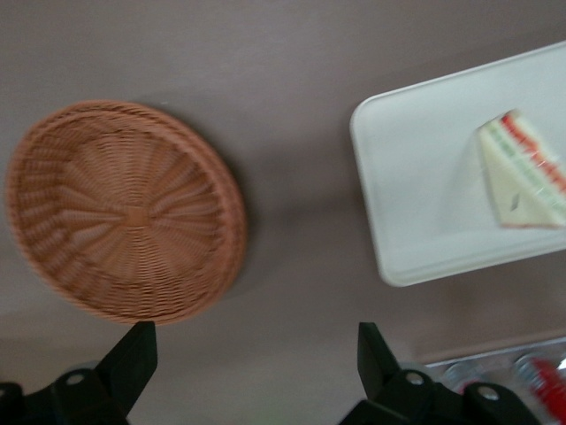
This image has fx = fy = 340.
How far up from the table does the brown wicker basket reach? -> Around 6 centimeters
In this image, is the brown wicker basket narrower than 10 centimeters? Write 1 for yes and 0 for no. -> 0
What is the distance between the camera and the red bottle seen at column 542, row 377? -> Around 50 centimeters
